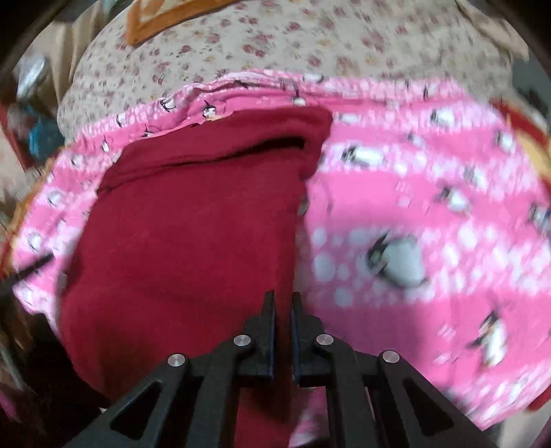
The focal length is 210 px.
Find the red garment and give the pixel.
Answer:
(186, 234)

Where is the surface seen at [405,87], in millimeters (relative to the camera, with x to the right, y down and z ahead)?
(272, -333, 297)

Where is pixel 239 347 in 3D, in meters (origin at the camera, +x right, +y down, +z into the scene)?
(-0.015, 0.042, 0.079)

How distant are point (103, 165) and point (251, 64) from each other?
0.489 metres

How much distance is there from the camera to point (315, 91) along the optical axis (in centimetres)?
34.3

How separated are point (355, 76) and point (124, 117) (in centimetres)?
62.4

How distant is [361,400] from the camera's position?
4.9cm

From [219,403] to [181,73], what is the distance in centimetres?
58.4

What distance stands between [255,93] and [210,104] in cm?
10.0

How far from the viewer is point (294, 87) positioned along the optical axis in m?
0.345

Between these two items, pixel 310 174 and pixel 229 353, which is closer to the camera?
pixel 229 353

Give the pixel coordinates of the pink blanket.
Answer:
(430, 214)

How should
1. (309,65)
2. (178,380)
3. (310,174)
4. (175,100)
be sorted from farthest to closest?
(175,100)
(309,65)
(310,174)
(178,380)

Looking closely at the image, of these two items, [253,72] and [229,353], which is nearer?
[229,353]

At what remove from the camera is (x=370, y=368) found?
0.069 m

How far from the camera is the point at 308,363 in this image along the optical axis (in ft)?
0.244

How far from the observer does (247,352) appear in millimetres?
78

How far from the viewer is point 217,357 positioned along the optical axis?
73 mm

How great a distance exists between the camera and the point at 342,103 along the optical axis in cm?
32.3
